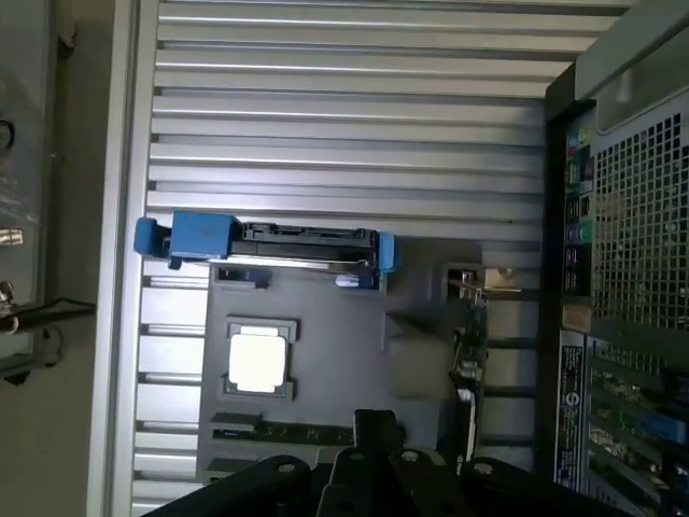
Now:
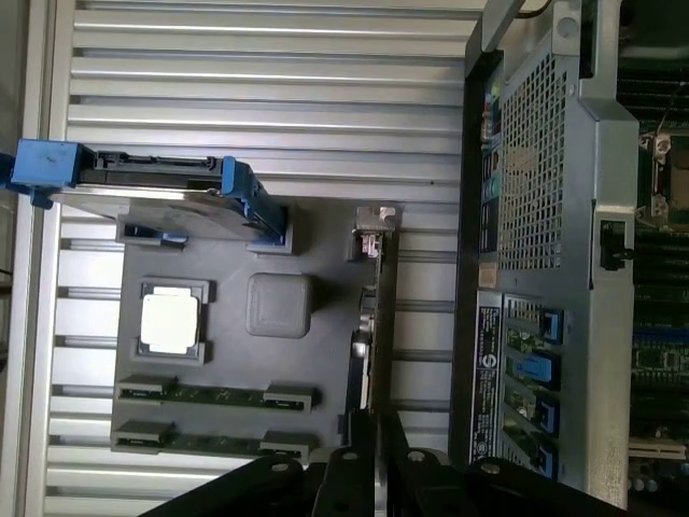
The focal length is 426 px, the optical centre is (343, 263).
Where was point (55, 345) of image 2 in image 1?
[138, 381]
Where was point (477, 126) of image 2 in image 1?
[558, 167]
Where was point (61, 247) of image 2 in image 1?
[143, 284]
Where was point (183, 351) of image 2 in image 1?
[271, 390]
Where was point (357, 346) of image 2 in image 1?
[461, 392]
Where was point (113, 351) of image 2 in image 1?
[197, 388]
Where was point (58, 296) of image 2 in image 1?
[141, 334]
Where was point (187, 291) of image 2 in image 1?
[274, 330]
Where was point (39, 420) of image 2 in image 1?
[123, 454]
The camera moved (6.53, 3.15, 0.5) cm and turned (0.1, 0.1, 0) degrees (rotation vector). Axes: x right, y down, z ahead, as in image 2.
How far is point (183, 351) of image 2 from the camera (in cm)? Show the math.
Match in image 1: (271, 390)
Lens distortion: small
Without the rotation = (271, 390) rotated by (-0.1, -0.1, 0) degrees = (270, 391)
Parallax in x = 270 − 183 = 87 px
Pixels from centre = 270 − 343 = -73 px
Depth = (focal length × move right − pixels from centre × move ahead) / parallax = (426 × 6.53 − (-73) × 0.5) / 87 = (2781.78 − (-36.5)) / 87 = 2818.28 / 87 = 32.4 cm
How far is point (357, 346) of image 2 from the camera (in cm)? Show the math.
Match in image 1: (461, 392)
Lens distortion: small
Without the rotation = (461, 392) rotated by (-0.1, -0.1, 0) degrees = (460, 393)
Parallax in x = 460 − 357 = 103 px
Pixels from centre = 460 − 343 = 117 px
Depth = (focal length × move right − pixels from centre × move ahead) / parallax = (426 × 6.53 − 117 × 0.5) / 103 = (2781.78 − 58.5) / 103 = 2723.28 / 103 = 26.4 cm
